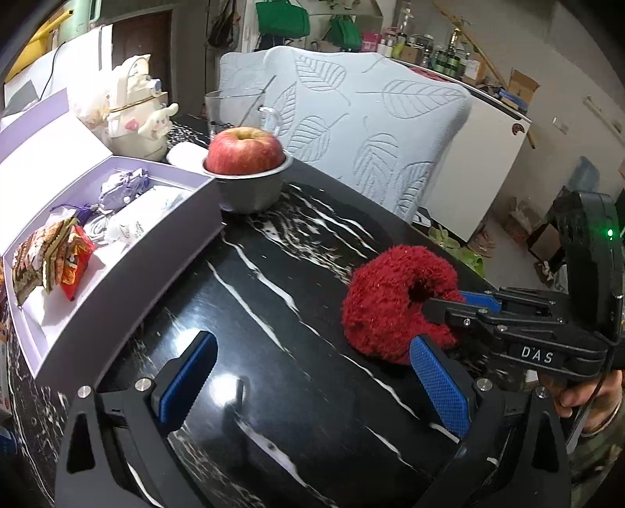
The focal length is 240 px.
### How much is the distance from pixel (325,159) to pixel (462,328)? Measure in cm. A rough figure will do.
They're about 39 centimeters apart.

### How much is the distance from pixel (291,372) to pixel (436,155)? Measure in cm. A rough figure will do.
They're about 38 centimeters apart.

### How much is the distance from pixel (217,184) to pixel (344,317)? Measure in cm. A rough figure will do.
They're about 15 centimeters apart.

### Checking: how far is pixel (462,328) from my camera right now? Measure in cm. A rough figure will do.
The camera is 13 centimeters from pixel (462,328).

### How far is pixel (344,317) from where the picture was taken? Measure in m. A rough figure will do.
Pixel (344,317) sits about 0.16 meters away.

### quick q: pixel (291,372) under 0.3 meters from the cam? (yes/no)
yes

